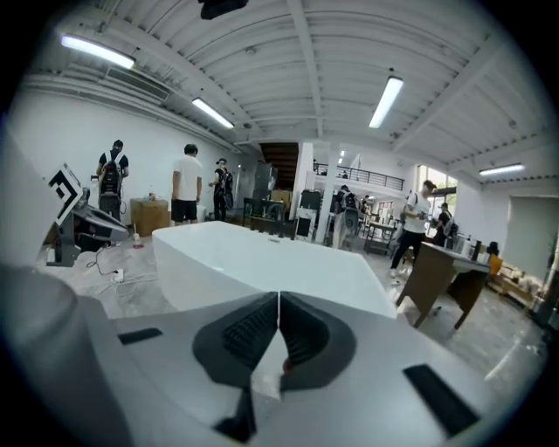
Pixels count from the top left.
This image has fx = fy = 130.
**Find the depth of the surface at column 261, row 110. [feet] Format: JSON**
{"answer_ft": 7.4}

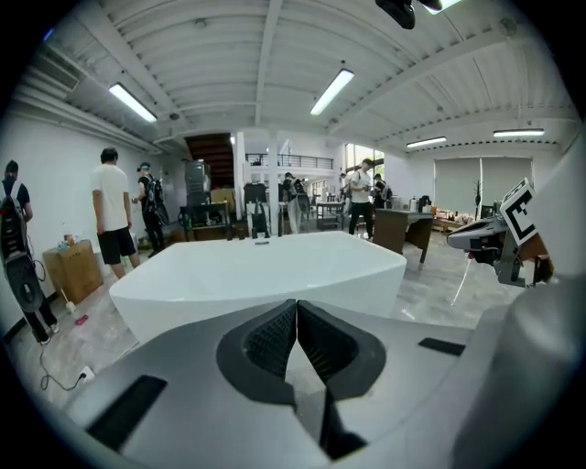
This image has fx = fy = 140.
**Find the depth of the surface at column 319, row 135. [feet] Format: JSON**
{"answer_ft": 10.1}

